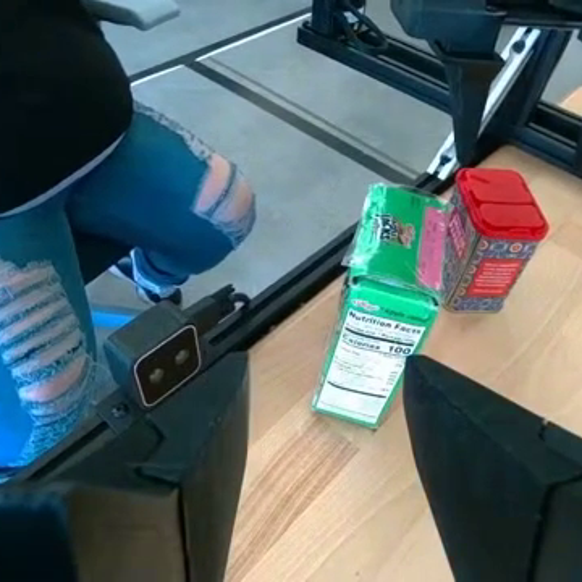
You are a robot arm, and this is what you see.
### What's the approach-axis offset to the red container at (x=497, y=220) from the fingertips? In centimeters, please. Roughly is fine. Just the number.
23

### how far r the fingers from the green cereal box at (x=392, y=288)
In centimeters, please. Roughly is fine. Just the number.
13

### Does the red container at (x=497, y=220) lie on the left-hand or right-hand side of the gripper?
right

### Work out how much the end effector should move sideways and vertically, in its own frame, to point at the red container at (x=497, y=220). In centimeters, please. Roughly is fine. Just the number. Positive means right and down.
(12, 2)

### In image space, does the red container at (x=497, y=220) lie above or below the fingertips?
above

